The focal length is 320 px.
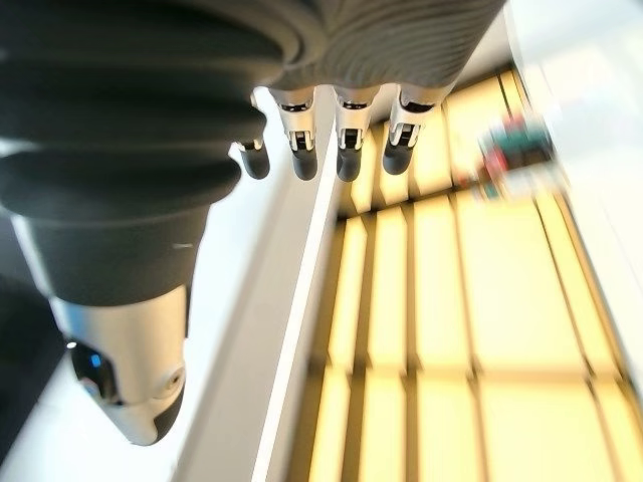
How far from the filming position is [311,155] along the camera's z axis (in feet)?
0.575

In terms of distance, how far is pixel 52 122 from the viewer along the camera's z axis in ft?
0.148

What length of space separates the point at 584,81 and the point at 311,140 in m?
0.345

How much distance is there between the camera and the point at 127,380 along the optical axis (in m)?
0.068

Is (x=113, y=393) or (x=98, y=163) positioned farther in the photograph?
(x=113, y=393)

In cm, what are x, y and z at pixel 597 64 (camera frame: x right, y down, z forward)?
(27.2, -17.8, 29.2)

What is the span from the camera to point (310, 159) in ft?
0.583

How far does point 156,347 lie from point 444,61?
0.095 m

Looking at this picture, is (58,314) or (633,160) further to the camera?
(633,160)

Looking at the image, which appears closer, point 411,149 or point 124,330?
point 124,330

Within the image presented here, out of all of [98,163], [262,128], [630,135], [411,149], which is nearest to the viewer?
[98,163]

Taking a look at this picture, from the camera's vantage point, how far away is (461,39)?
72mm

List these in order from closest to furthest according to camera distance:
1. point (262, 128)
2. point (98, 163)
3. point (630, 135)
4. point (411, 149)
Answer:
point (98, 163)
point (262, 128)
point (411, 149)
point (630, 135)

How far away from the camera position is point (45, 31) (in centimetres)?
4.1

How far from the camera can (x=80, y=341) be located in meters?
0.062

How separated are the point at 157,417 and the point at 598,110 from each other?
43.7 cm

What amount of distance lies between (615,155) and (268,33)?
1.293ft

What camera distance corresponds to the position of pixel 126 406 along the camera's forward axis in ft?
0.235

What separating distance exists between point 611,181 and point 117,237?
0.438 m

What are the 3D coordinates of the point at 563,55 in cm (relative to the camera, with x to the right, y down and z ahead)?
(28.7, -22.3, 35.2)

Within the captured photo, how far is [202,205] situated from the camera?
59 millimetres

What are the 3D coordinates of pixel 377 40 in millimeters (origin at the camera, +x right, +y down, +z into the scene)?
(15, -47, 69)
